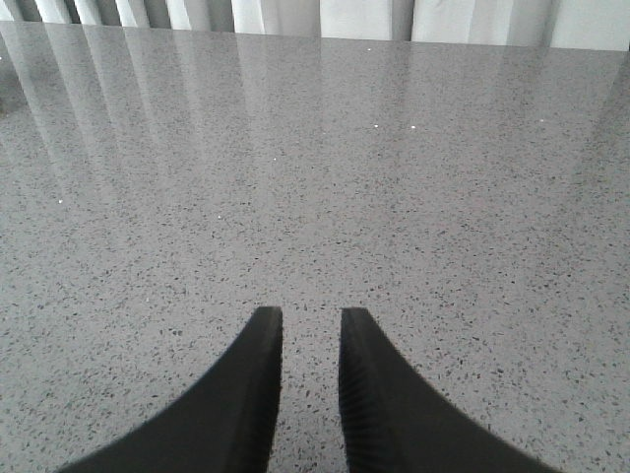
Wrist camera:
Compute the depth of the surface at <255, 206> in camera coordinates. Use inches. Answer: 15.6 in
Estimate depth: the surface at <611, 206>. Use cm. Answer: 38.2 cm
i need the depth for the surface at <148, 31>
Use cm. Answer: 70.8 cm
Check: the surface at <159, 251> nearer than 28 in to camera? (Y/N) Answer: Y
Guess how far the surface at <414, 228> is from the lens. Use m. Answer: 0.371 m
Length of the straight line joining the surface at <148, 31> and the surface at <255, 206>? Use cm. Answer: 45.6 cm
